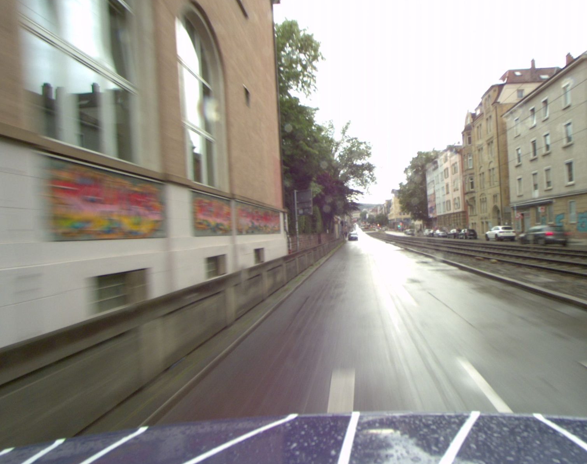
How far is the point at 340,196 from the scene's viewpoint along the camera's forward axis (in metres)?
45.2

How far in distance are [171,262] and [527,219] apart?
129 ft

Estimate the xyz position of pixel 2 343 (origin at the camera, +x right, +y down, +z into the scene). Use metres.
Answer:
(-3.18, 1.26, 4.64)

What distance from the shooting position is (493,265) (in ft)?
40.4

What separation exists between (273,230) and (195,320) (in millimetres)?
12965

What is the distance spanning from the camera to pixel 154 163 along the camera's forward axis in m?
8.31

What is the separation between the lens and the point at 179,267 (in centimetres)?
858

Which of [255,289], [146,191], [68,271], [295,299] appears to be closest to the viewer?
[68,271]

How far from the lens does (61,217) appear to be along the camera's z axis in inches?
228

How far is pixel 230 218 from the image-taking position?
12396mm

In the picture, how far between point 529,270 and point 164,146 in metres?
11.2

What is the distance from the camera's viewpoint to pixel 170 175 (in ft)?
28.4

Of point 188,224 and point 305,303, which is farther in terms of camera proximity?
point 188,224

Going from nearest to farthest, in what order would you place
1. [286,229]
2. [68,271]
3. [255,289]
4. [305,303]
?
[68,271] < [255,289] < [305,303] < [286,229]

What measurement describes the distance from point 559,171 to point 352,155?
76.5ft

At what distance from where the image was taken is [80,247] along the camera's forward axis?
607cm

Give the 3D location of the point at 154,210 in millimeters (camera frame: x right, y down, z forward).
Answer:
(-2794, -434, 8065)

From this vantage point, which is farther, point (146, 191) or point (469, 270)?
point (469, 270)

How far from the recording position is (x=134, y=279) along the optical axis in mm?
7258

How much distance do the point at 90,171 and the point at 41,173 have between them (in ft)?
2.88

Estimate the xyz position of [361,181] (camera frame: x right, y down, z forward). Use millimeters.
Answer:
(10271, -7353, 51218)

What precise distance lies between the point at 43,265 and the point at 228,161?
307 inches
